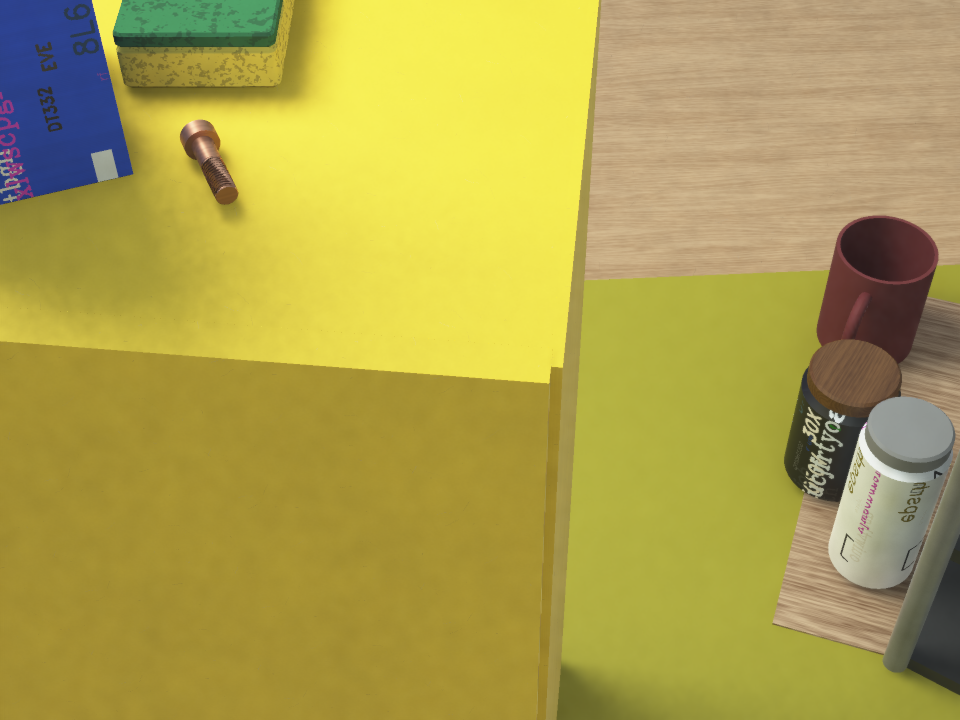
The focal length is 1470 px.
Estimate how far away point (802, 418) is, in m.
1.071
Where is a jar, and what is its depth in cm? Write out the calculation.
Pixel: (836, 413)
Endpoints: (794, 483), (874, 345)
Size in pixels = sqrt((874 - 794)^2 + (483 - 345)^2) = 160 px
True size: about 12.4 cm
Distance = focal length * true size / size in pixels = 1470 * 12.4 / 160 = 113.9 cm
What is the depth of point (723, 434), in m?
1.160
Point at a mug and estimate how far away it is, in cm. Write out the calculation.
Pixel: (873, 299)
Endpoints: (829, 274), (926, 297)
Size in pixels = sqrt((926 - 829)^2 + (297 - 274)^2) = 100 px
True size: about 7.7 cm
Distance = focal length * true size / size in pixels = 1470 * 7.7 / 100 = 113.2 cm
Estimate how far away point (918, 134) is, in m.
2.499
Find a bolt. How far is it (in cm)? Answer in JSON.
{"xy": [209, 159], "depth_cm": 48.6}
